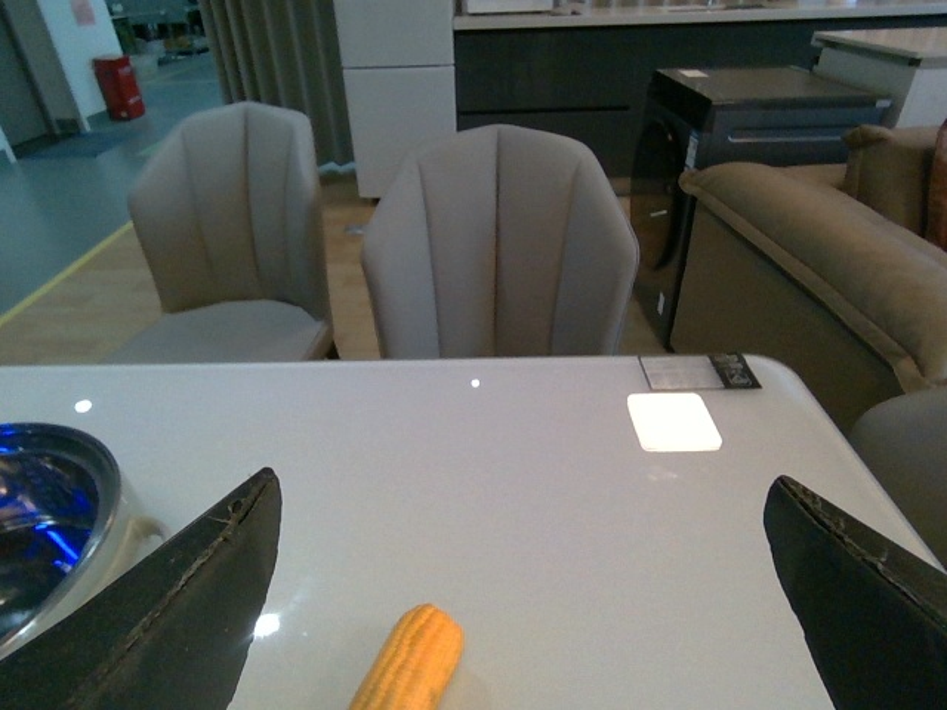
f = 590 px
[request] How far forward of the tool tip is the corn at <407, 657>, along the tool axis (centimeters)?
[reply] ~15 cm.
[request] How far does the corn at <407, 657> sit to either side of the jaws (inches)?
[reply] 2 in left.
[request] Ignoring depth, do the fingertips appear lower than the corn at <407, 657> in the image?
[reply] No.
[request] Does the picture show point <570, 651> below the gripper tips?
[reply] Yes.
